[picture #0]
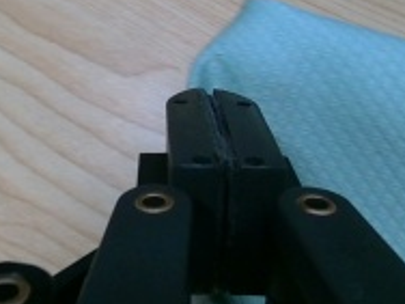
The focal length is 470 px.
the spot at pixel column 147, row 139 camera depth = 145 millimetres
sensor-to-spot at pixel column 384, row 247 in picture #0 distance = 65 millimetres
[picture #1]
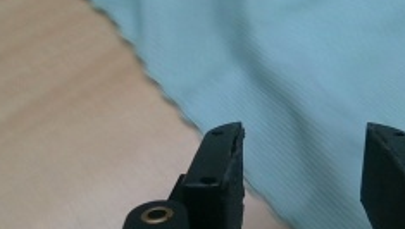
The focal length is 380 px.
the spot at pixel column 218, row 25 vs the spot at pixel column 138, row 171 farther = The spot at pixel column 218, row 25
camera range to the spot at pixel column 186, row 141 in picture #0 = 85 millimetres
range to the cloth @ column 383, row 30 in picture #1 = 164 millimetres
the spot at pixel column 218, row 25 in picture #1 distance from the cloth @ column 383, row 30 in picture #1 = 78 millimetres
